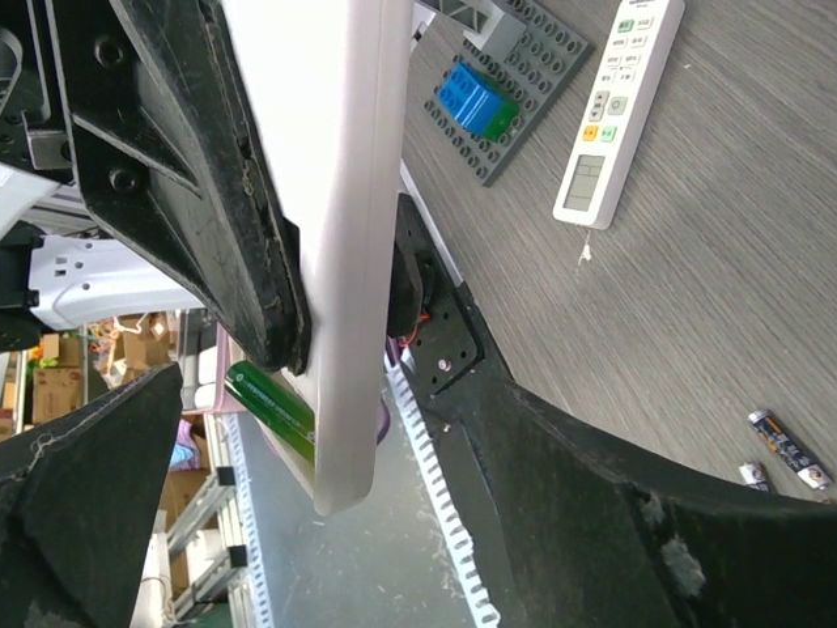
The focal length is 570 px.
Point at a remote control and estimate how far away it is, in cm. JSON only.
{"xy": [646, 25], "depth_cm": 35.2}
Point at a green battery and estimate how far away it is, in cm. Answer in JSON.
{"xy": [276, 406], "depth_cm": 13.5}
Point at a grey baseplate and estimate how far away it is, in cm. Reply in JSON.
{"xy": [538, 68], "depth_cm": 43.5}
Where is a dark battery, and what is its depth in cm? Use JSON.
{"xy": [781, 444], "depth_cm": 28.0}
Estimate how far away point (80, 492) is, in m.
0.09
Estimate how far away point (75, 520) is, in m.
0.08
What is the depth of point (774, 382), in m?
0.29
